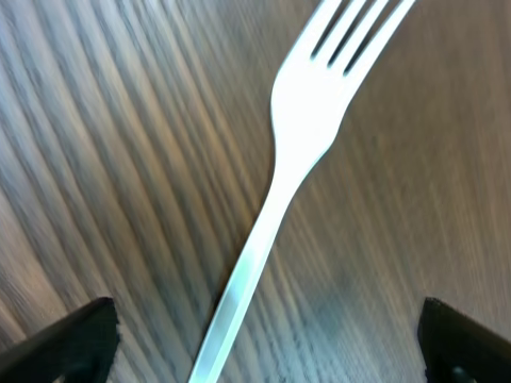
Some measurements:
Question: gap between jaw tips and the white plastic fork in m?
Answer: 0.073 m

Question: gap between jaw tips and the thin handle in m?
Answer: 0.034 m

